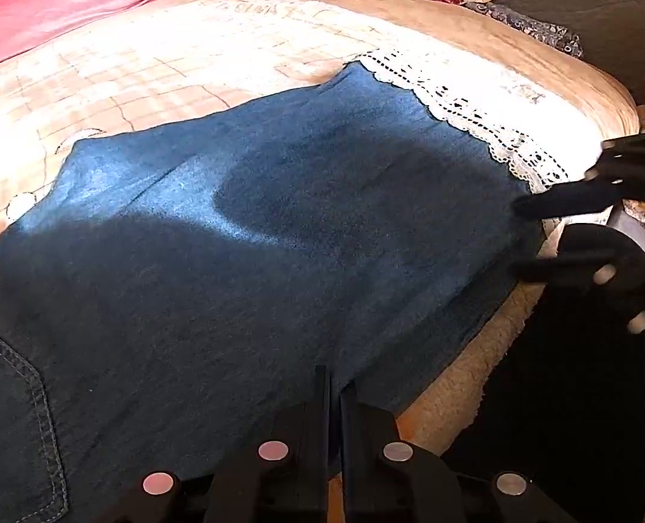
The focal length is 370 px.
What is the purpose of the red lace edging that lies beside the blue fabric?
The lace edging beside the blue fabric is white, not red.
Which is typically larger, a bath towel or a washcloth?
A bath towel
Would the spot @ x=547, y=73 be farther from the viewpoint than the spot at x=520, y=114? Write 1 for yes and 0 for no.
1
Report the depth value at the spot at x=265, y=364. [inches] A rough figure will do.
About 5 inches from the camera.
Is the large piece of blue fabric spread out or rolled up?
The large piece of blue fabric is spread out.
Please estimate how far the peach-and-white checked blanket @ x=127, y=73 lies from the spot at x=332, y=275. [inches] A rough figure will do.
Close to 13 inches.
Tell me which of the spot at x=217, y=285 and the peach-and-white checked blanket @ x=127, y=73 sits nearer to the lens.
Pretty sure it's the spot at x=217, y=285.
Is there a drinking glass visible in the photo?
No, there is no drinking glass visible in the photo.
